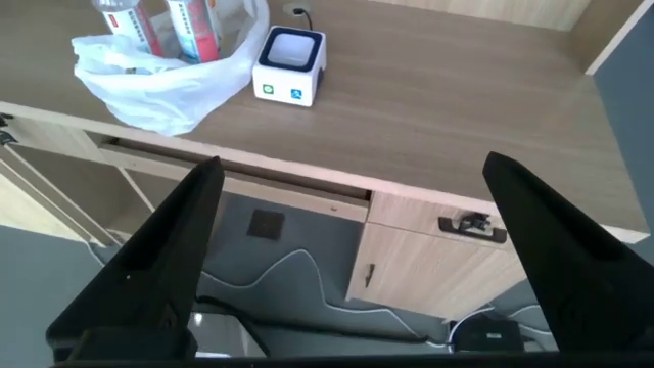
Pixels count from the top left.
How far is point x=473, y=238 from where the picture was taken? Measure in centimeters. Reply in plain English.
The estimated depth of point x=473, y=238 from the camera is 58.3 cm.
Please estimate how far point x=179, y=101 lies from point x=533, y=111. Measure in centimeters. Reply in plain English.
A string stretched from point x=179, y=101 to point x=533, y=111 would measure 56.8 cm.
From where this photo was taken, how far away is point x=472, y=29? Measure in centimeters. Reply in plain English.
Point x=472, y=29 sits 68.2 cm from the camera.
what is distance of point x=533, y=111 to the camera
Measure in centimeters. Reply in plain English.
The estimated depth of point x=533, y=111 from the camera is 56.0 cm.
